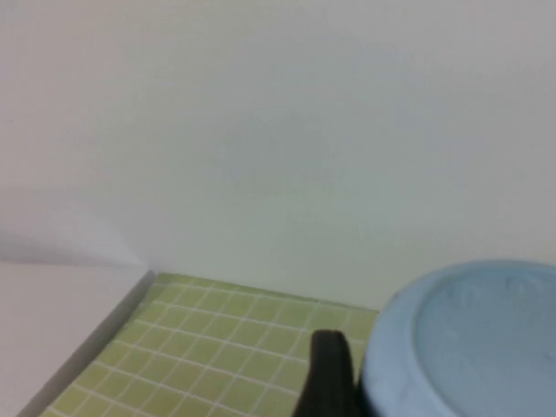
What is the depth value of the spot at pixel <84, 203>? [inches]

34.8 in.

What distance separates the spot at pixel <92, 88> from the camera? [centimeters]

66.1 cm.

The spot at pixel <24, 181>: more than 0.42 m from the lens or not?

Yes.

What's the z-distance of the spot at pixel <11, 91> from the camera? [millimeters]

758 mm.

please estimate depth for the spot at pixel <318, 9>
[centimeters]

44.2 cm.

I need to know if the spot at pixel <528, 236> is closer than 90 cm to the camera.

Yes.

